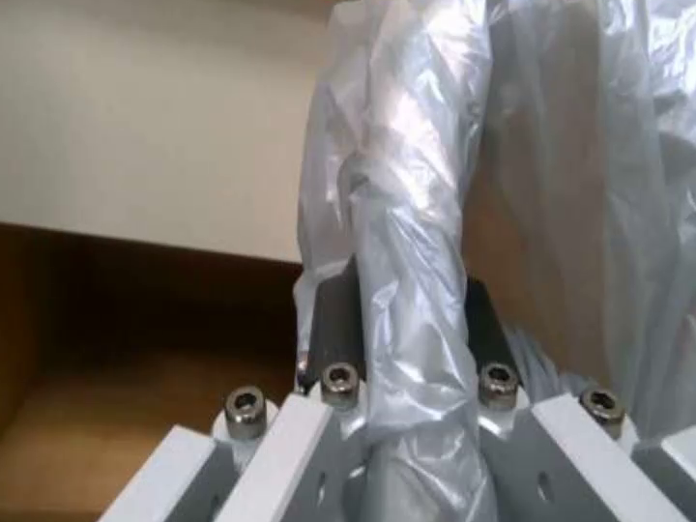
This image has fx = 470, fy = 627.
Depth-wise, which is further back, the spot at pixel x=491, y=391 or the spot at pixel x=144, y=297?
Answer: The spot at pixel x=144, y=297
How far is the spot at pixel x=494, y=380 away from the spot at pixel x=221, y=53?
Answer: 0.247 meters
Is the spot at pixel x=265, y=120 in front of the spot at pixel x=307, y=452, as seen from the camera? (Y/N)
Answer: N
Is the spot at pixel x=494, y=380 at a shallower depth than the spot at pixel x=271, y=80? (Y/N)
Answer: Y
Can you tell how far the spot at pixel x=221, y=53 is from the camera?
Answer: 0.289 meters
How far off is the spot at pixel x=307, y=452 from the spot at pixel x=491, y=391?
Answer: 0.041 meters
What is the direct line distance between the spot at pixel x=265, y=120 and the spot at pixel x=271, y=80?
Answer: 0.020 meters
